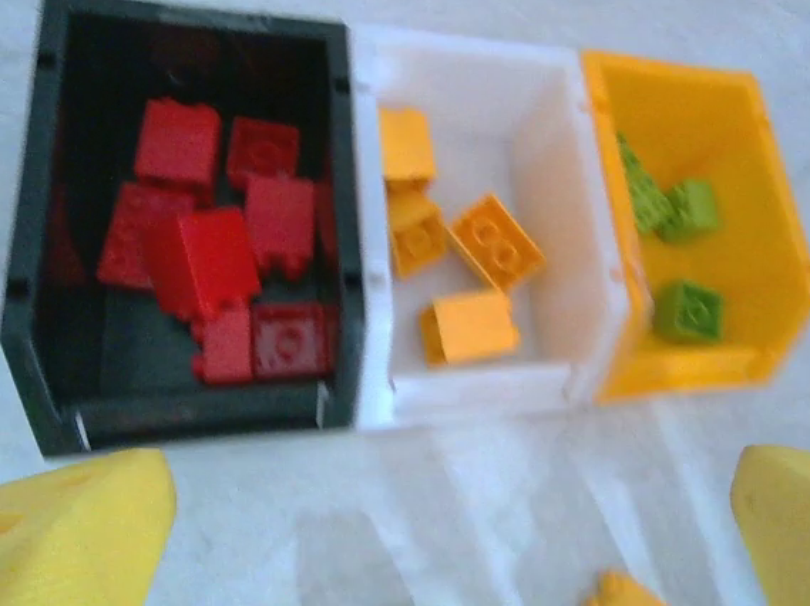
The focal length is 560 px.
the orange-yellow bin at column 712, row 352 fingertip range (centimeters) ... 25.3
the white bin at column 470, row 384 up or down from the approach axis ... down
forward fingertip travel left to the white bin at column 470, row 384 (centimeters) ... 14.0
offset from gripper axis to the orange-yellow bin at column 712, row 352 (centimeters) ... 14.3 right; 10.2 down
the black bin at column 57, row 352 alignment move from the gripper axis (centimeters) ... 14.5 left; 4.6 down
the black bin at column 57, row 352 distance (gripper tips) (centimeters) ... 18.3
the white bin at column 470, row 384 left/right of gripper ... right
